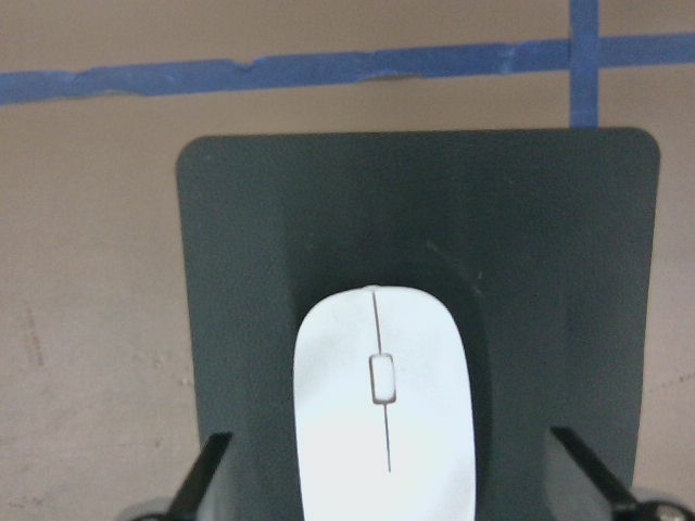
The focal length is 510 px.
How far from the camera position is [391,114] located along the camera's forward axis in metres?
0.17

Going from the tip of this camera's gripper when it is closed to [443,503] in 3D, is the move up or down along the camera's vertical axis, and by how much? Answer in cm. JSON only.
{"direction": "down", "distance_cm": 2.3}

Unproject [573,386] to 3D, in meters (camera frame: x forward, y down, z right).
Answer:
(0.187, 0.047, 0.083)

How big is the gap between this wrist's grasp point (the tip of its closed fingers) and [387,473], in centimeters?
1.2

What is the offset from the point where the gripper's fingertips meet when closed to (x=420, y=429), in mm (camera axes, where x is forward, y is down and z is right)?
(3, -3, 11)

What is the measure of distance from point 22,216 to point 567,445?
18.0 cm

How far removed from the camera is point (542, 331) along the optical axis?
183 millimetres

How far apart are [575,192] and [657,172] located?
0.099 ft

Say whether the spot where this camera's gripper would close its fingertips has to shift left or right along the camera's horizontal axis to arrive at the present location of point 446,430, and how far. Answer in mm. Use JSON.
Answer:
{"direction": "right", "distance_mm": 20}

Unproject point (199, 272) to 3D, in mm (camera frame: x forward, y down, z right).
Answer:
(172, 4, -51)

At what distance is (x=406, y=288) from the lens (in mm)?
169

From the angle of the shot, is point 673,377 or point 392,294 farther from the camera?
point 673,377

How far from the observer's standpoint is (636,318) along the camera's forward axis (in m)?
0.18

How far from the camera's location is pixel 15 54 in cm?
15.8

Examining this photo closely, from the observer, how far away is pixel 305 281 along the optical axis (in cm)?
17.5

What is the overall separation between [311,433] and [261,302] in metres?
0.05

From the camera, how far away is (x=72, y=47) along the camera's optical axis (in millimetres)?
158

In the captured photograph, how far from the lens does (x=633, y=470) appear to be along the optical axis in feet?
0.64

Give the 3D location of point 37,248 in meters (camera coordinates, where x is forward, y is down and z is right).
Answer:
(0.168, -0.004, -0.104)

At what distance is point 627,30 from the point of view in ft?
0.55

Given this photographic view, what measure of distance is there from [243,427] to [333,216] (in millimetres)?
83

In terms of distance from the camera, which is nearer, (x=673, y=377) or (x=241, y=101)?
(x=241, y=101)

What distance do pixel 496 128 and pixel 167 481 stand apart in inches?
6.76

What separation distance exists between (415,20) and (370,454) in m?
0.14
